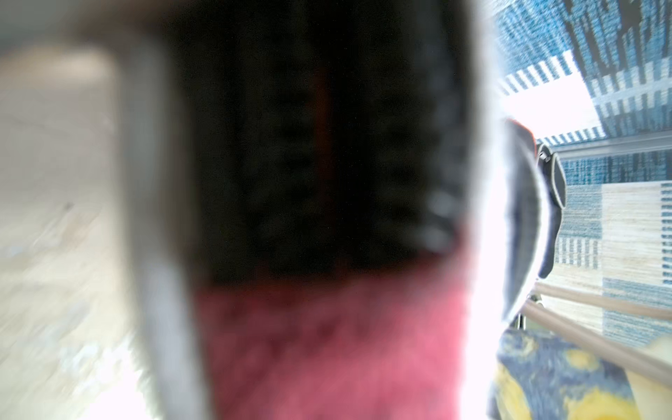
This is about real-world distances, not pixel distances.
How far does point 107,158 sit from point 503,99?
1.980 ft

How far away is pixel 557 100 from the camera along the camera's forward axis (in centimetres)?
45.4

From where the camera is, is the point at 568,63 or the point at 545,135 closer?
the point at 568,63

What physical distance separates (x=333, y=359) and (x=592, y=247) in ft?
2.81

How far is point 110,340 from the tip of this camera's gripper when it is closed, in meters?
0.12

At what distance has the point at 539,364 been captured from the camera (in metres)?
0.20

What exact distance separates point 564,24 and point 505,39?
0.201 feet

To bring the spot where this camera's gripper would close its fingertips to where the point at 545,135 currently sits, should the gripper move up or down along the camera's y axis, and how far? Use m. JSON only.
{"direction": "up", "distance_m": 0.212}

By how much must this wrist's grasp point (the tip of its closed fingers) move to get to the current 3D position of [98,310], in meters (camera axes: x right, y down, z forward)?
(-0.120, 0.003, 0.028)

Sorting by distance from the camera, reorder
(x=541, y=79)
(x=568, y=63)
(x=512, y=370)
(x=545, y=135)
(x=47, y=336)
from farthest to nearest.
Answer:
(x=545, y=135) > (x=541, y=79) > (x=568, y=63) > (x=512, y=370) > (x=47, y=336)

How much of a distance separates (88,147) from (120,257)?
0.06m

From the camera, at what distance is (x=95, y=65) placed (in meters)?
0.12

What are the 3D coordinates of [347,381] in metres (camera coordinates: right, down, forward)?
(0.006, 0.047, 0.066)

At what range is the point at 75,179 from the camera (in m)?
0.12

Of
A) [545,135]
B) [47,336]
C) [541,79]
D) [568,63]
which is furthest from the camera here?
[545,135]

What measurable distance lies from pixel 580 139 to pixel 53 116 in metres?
0.92

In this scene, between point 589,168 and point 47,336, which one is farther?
point 589,168

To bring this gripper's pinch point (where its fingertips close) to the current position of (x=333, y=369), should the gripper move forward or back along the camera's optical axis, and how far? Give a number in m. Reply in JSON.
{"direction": "back", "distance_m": 0.032}

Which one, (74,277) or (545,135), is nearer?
(74,277)

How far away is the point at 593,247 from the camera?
589mm

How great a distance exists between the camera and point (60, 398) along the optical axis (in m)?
0.12

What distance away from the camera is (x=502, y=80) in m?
0.41

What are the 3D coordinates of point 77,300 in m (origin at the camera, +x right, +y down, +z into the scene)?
(-0.126, 0.046, 0.119)

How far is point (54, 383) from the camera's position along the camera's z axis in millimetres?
115

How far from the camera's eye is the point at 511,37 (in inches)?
12.92

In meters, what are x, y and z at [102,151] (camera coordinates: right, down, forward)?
(-0.118, -0.026, 0.125)

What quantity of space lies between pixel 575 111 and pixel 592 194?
26.2 centimetres
